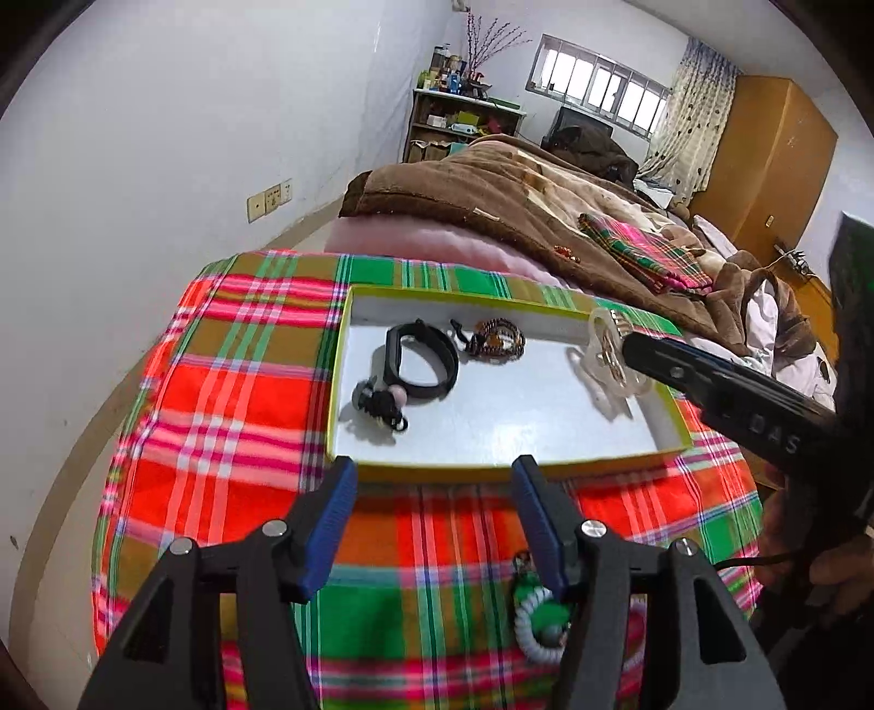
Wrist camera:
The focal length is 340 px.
Input: In this gripper camera view, is the black wristband too wide to fit between fingers that open to 4 cm?
Output: yes
Input: Horizontal direction for moving the bright plaid cloth at (656,262) to the black wristband? (left/right)
Output: left
Input: To reach the bright plaid cloth at (656,262), which is stationary, would the black wristband move closer to the camera or farther from the camera?
Output: farther
